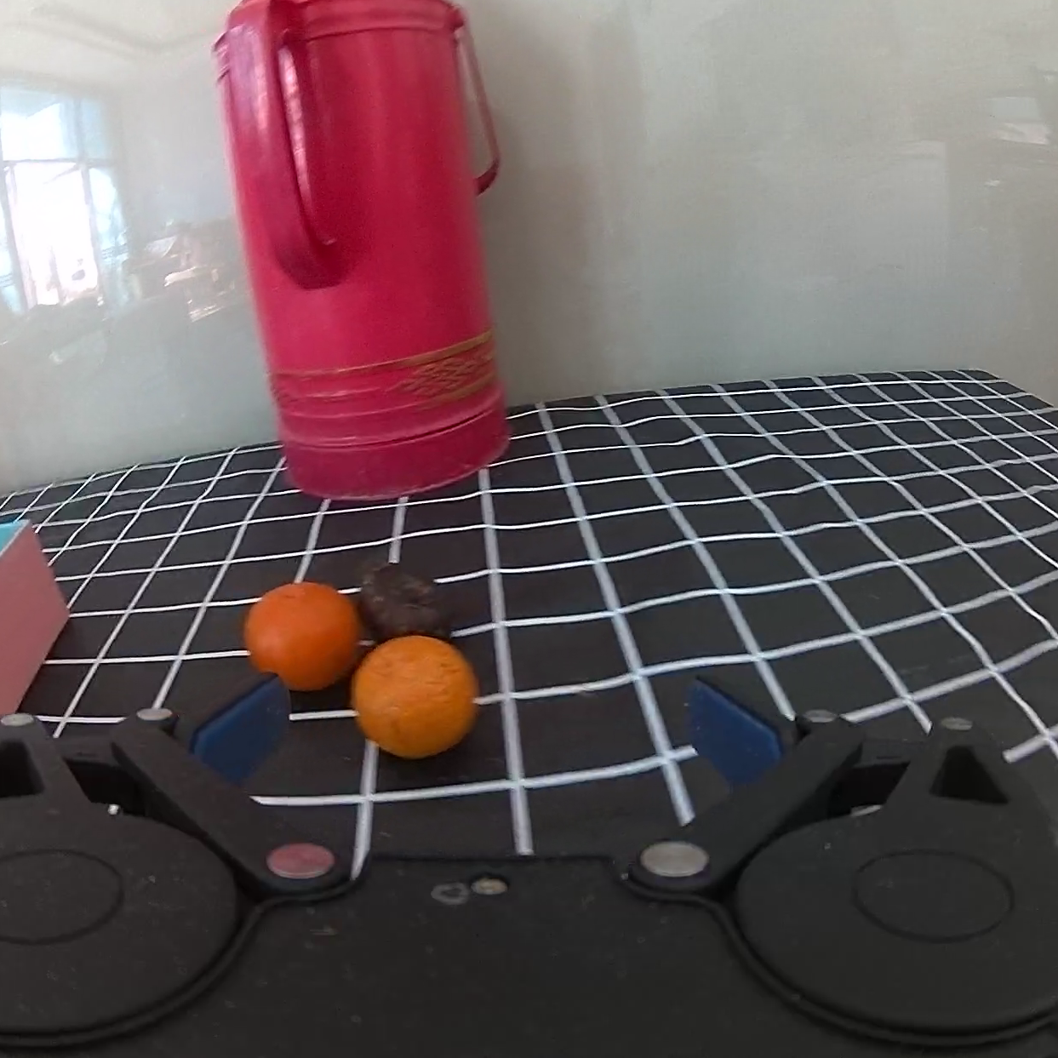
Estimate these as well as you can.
the dark fruit at [399, 603] camera range ... 9 inches
Distance (the dark fruit at [399, 603], the orange at [413, 687]) ... 2 inches
